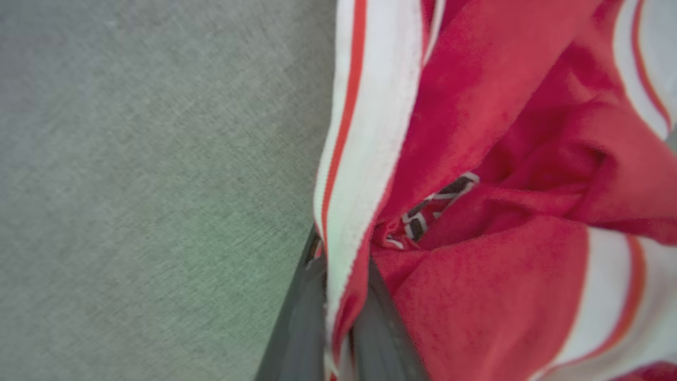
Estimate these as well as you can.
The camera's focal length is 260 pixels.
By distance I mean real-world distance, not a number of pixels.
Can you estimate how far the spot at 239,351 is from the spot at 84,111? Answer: Roughly 4.6 inches in a straight line.
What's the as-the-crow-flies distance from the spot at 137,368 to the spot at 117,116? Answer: Estimated: 4.5 inches.
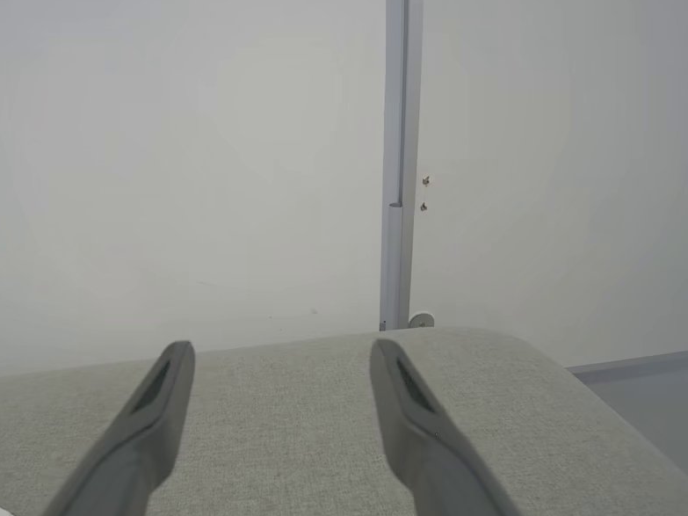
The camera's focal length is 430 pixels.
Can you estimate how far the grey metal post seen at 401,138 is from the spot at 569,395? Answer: Roughly 15.6 inches in a straight line.
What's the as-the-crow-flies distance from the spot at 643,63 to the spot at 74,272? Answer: Estimated: 34.5 inches.
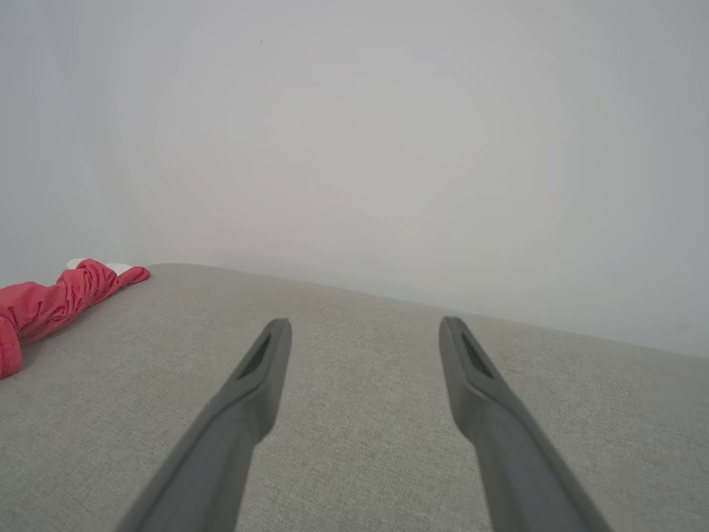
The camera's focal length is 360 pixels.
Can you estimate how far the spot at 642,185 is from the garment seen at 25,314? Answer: Roughly 29.8 inches in a straight line.
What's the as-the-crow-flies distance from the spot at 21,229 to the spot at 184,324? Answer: Estimated: 26.9 inches.
